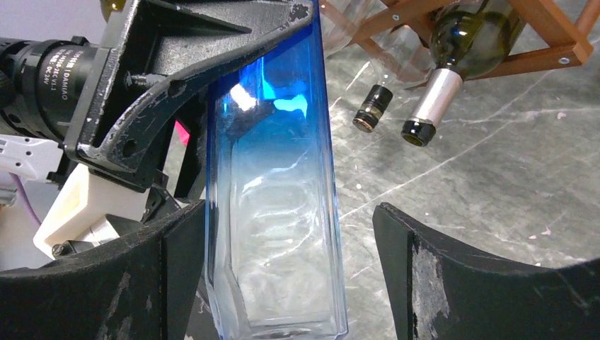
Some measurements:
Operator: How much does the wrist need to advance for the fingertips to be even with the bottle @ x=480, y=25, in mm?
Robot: Only counting the approach direction, the bottle @ x=480, y=25 is forward of the fingertip plane by 190 mm.
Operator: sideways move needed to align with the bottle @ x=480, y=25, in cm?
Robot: The left/right gap between the gripper fingers and the bottle @ x=480, y=25 measures 16.0 cm to the right.
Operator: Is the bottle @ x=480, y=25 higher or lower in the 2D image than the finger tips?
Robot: The bottle @ x=480, y=25 is higher in the 2D image.
